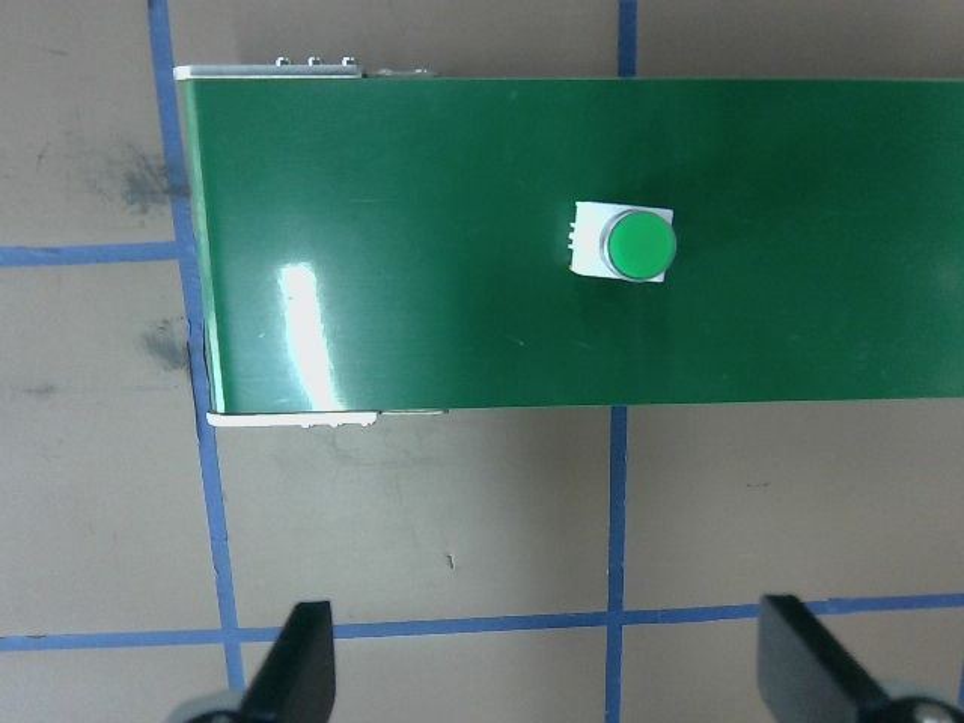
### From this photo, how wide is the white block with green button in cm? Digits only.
3.3

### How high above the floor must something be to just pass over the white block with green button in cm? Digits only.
9.8

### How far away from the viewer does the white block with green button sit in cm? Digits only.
29.7

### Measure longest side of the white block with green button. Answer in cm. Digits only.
4.9

